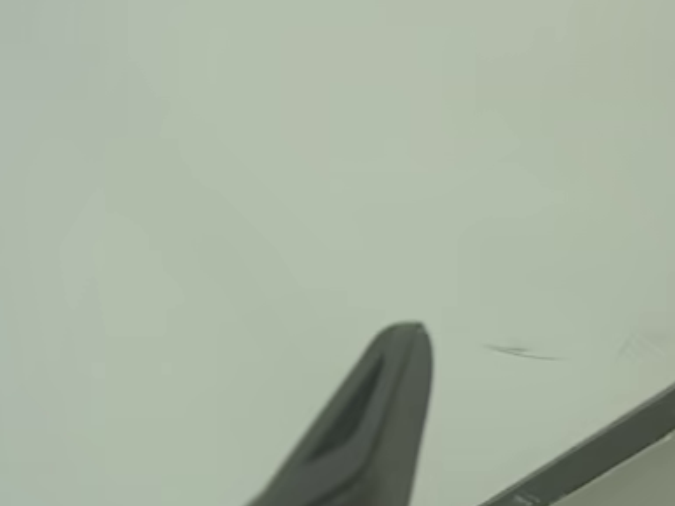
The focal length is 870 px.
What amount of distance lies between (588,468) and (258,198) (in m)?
0.40

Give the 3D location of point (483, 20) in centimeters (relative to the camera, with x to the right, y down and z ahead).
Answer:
(9.0, -14.4, 54.1)

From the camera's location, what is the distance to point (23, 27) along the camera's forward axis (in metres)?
0.61

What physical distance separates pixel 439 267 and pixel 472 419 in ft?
0.60

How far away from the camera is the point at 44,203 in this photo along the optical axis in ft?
2.33

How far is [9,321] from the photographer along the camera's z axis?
0.81 m

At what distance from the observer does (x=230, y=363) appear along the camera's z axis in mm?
793

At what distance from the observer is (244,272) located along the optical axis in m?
0.72

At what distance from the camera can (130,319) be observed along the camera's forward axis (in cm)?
77.9

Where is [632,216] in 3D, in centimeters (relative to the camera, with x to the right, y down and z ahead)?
(21.3, -2.8, 60.8)

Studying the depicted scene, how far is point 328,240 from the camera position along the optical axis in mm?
683

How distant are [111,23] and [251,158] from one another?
4.71 inches

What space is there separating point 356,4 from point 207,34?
0.10 m

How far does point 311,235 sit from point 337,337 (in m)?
0.11

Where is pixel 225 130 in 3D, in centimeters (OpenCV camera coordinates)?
(-7.1, -8.3, 63.7)

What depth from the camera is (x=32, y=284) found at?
0.77m

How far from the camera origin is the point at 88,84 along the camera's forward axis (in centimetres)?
63.5
